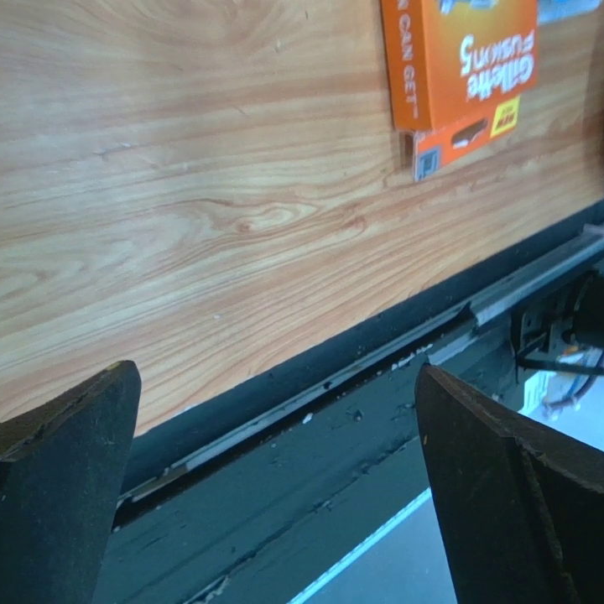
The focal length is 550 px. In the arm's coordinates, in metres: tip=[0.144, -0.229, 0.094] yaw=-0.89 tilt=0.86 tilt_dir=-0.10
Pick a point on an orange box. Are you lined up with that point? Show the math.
Orange box: at (460, 43)
Spot straight below the gripper: (135, 300)
Error right in the image ≈ 0.165 m
Error up in the image ≈ 0.107 m
Image right, in the arm's axes = (cos(yaw), sin(yaw)) = (cos(-0.89), sin(-0.89)) = (0.629, -0.777)
Image up, in the arm's axes = (-sin(yaw), cos(yaw)) = (0.777, 0.629)
Move = error right × image right + error up × image up = 0.165 × (0.629, -0.777) + 0.107 × (0.777, 0.629) = (0.187, -0.061) m
Target = tip + move = (0.144, -0.229) + (0.187, -0.061) = (0.331, -0.290) m
Distance to move = √(0.187² + (-0.061)²) = 0.197 m
Lined up (within 0.02 m)? 0.197 ≥ 0.02, so no
